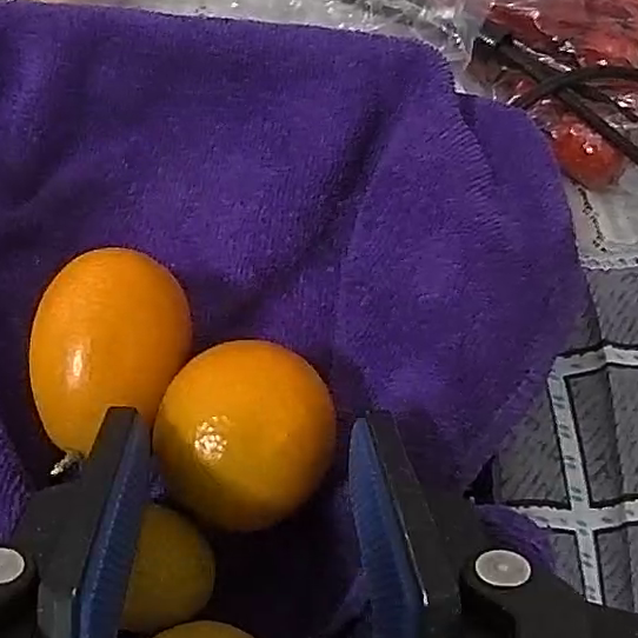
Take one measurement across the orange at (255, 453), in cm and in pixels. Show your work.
Actual size ~ 3.3 cm
Edges: (213, 346), (282, 519)
Size in pixels = sqrt((282 - 213)**2 + (519 - 346)**2) = 186 px
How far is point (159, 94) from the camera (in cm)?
17.9
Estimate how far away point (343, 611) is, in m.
0.11
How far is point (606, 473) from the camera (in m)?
0.14
